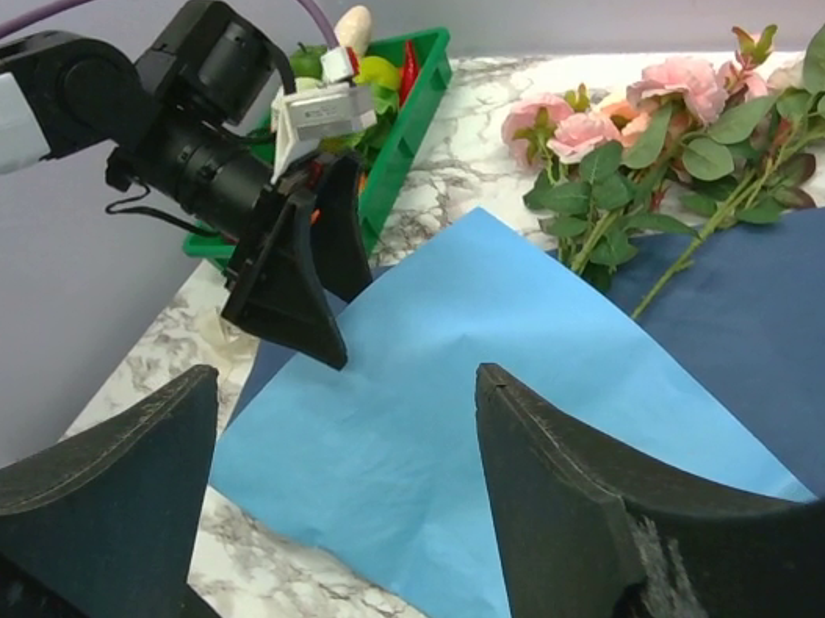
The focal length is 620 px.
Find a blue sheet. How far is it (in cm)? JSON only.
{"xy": [356, 460], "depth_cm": 44.0}
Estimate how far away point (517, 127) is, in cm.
61.2
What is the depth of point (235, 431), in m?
0.47
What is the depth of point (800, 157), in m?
0.50
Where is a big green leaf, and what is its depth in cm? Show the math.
Position in the image: (648, 146)
Opposite edges: (632, 168), (670, 115)
Apparent size = √((670 - 632)² + (168 - 115)²) = 65 px
Physical size ≈ 5.5 cm
Distance = focal length × physical size / apparent size = 620 × 5.5 / 65 = 52.5 cm
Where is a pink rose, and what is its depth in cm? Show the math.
Position in the image: (683, 75)
Opposite edges: (642, 75), (727, 97)
Apparent size = √((727 - 642)² + (97 - 75)²) = 88 px
Physical size ≈ 6.8 cm
Distance = focal length × physical size / apparent size = 620 × 6.8 / 88 = 47.9 cm
